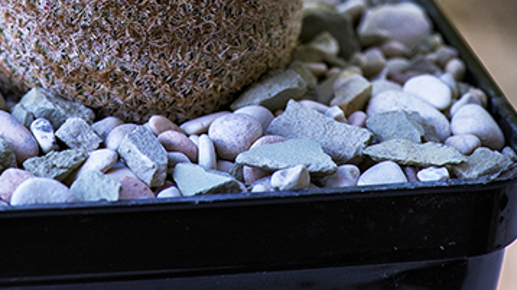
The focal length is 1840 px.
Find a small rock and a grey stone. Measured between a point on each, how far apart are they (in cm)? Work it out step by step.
Small rock: pixel (321, 132), depth ≈ 22.0 cm
Grey stone: pixel (415, 153), depth ≈ 21.5 cm
Offset in the image plane ≈ 1.1 cm
Depth offset = 22.0 − 21.5 = 0.5 cm
Straight-line distance = √(offset in the image plane² + depth offset²) = √(1.1² + 0.5²) = 1.2 cm
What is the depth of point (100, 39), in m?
0.219
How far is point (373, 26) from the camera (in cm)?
25.9
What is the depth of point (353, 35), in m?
0.255
